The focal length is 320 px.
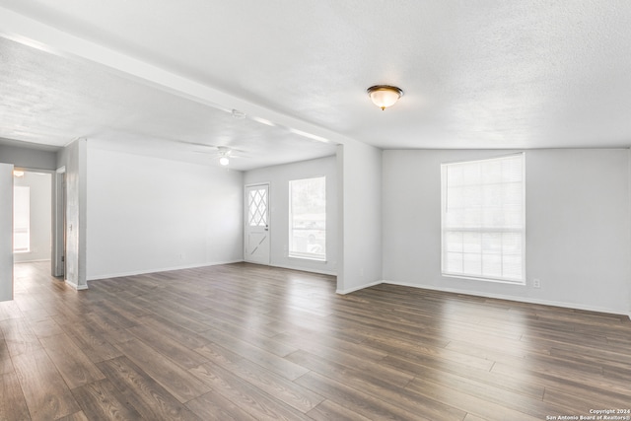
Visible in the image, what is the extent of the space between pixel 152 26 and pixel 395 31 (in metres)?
1.62

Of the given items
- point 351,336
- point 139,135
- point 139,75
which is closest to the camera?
point 139,75

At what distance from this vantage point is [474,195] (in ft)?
17.0

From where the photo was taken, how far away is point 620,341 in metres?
3.15

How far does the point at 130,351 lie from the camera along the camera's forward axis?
9.52 ft

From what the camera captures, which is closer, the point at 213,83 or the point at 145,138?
the point at 213,83

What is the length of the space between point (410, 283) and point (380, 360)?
10.4 ft

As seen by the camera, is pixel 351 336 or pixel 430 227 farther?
pixel 430 227

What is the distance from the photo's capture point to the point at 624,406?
6.78 feet

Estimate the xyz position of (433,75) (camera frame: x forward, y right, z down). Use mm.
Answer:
(2605, 960, -1101)

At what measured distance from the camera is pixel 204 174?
8.13 metres

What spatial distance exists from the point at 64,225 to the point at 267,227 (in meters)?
4.23

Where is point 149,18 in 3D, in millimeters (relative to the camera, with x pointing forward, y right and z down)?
(2061, -1071, -1239)

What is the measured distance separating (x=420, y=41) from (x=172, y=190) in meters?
6.73

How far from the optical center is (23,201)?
8.84 m

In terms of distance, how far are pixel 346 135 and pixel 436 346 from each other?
326 cm

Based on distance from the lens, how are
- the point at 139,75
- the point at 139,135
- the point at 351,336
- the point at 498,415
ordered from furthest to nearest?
the point at 139,135
the point at 351,336
the point at 139,75
the point at 498,415

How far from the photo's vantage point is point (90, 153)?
246 inches

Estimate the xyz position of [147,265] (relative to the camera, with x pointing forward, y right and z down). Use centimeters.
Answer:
(699, -368, 121)

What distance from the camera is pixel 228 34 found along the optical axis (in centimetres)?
221

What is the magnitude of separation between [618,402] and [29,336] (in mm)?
5053

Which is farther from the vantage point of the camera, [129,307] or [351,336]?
[129,307]

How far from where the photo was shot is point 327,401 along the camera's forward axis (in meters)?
2.12
